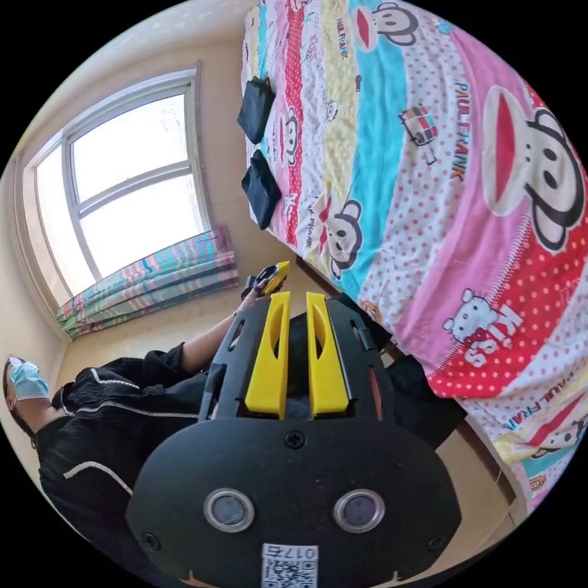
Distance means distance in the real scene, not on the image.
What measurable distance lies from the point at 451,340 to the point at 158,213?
1.99 metres

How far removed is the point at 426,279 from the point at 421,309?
49 mm

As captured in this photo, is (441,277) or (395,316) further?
(395,316)

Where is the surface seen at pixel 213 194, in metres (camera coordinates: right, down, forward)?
(-0.682, -0.852, 1.301)

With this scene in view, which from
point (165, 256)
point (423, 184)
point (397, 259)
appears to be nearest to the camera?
point (423, 184)

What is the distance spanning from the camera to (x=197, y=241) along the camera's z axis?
1.36 m

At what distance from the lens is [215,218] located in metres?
1.42

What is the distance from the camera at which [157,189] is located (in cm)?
115.5

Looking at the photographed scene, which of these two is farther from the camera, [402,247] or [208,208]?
[208,208]

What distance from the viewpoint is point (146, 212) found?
120.3cm

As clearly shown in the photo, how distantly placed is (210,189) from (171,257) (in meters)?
0.67

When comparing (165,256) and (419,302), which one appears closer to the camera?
(419,302)

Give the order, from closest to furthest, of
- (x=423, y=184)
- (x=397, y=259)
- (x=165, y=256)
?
(x=423, y=184) < (x=397, y=259) < (x=165, y=256)

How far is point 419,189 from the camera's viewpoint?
0.20 meters

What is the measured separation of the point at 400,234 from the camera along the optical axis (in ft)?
0.82

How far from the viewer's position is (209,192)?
1.28m

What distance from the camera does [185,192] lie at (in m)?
1.23

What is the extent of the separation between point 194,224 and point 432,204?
1.71 meters

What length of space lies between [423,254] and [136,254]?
2079 millimetres

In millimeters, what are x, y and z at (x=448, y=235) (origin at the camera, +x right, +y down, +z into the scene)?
(209, -81, 181)

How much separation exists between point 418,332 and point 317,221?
0.34m

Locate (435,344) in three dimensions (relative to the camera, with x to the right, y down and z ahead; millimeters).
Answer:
(231, 79, 230)

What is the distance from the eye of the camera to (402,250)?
0.26m
